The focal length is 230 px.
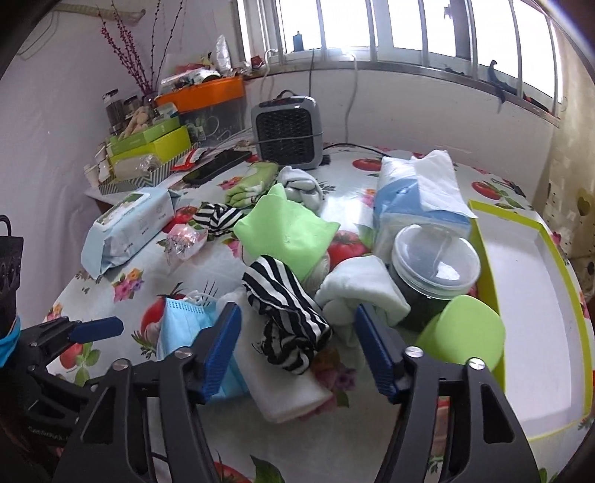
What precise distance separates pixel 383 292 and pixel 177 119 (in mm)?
703

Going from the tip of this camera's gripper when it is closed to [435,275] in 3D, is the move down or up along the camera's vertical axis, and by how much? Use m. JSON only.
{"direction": "up", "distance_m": 0.020}

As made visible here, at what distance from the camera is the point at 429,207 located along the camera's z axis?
162 millimetres

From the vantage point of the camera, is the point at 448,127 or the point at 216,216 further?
the point at 448,127

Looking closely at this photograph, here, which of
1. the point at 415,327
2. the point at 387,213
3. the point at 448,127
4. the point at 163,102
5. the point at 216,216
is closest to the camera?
the point at 415,327

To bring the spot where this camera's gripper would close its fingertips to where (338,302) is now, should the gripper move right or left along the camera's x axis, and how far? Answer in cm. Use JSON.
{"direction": "right", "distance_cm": 2.7}

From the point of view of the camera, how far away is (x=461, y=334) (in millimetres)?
91

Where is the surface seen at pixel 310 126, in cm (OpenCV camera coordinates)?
(2.4, -19.9, 33.4)

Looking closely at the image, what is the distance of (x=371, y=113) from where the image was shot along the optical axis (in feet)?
1.709

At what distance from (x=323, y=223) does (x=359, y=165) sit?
26.8 cm

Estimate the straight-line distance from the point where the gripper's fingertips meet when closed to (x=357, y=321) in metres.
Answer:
0.036

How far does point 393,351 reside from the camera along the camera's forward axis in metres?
0.075

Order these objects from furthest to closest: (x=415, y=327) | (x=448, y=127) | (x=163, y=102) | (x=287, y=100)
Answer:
(x=163, y=102)
(x=448, y=127)
(x=287, y=100)
(x=415, y=327)

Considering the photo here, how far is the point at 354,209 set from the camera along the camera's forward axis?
288mm

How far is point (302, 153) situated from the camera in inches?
14.33

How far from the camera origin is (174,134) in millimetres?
516

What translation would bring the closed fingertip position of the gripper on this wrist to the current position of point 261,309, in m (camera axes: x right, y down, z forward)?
(-0.023, 0.001, 0.010)

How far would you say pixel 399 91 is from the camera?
0.442 metres

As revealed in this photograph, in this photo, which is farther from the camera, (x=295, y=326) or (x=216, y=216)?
(x=216, y=216)

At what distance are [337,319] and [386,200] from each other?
0.368 feet

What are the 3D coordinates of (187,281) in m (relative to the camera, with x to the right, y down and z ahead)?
(-0.115, 0.034, 0.224)

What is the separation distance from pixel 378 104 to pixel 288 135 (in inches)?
13.30

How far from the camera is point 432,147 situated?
492 mm

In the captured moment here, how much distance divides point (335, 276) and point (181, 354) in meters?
0.108

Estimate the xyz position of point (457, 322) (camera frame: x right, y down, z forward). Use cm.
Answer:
(8.8, 4.0, 9.7)

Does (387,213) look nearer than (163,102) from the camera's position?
Yes

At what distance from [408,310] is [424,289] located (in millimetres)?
17
